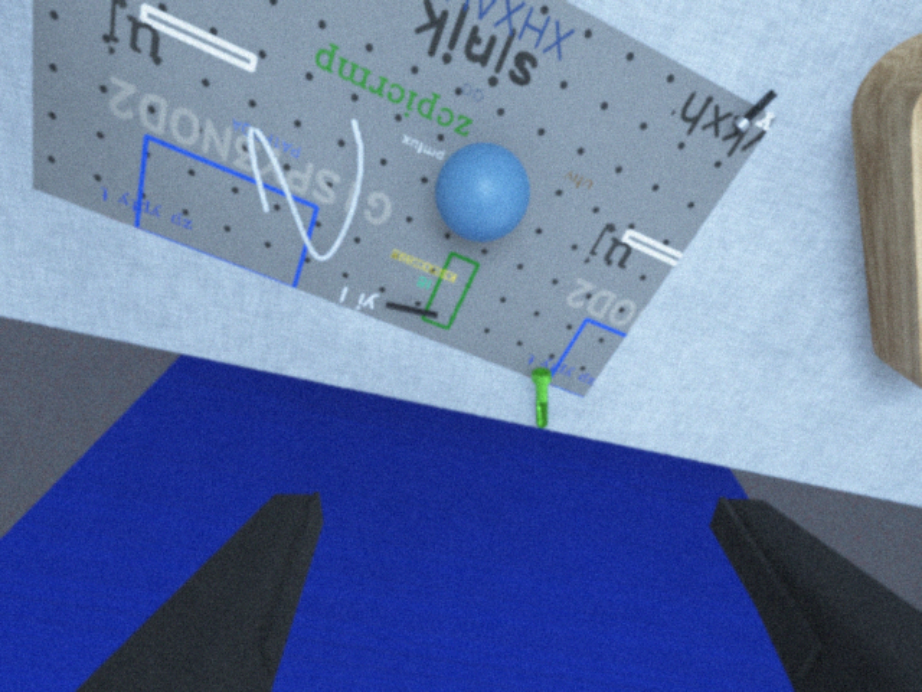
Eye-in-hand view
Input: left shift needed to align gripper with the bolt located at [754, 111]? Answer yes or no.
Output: No
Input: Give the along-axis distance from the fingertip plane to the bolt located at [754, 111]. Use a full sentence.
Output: Along the gripper's pointing direction, the bolt located at [754, 111] lies ahead of the fingertips by 9.8 in.
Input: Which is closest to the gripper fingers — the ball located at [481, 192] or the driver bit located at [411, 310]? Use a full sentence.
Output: If you compare the ball located at [481, 192] and the driver bit located at [411, 310], the one nearest the gripper jaws is the ball.
